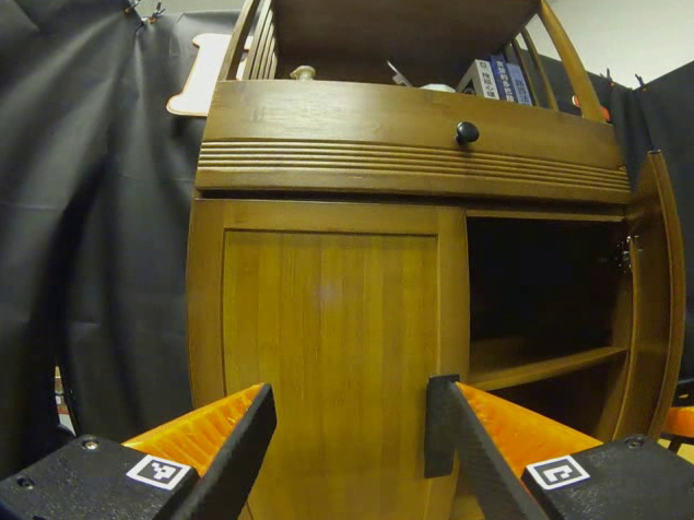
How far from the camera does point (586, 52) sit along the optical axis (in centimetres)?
106.9

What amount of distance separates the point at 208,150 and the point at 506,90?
21.69 inches

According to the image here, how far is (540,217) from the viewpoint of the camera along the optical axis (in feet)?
1.123

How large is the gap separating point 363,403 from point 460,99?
0.376 meters

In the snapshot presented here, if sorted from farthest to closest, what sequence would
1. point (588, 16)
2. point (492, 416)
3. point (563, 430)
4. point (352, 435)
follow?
point (588, 16), point (352, 435), point (492, 416), point (563, 430)

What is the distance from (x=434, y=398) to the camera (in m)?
0.287

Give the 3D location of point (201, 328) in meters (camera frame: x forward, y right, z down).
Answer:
(0.283, -0.127, 0.070)

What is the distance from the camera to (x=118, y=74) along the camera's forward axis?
22.60 inches

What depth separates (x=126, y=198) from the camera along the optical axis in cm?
62.2

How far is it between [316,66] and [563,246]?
2.130ft

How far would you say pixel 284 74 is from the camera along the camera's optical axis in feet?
2.126

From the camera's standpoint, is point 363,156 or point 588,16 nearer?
point 363,156

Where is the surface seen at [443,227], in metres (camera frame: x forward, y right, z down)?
(0.320, 0.091, -0.034)

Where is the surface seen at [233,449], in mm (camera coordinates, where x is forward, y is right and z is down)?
(97, -38, 73)

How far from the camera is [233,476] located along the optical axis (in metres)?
0.089

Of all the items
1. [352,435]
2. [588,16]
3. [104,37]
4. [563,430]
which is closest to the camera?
[563,430]

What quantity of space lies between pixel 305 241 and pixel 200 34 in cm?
83.4

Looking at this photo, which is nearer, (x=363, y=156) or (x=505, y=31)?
(x=363, y=156)

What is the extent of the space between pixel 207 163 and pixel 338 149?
0.126m

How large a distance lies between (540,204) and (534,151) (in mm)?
71

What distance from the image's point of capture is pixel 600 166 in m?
0.347

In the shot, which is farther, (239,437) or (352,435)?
(352,435)

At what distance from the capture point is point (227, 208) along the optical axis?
0.296 meters
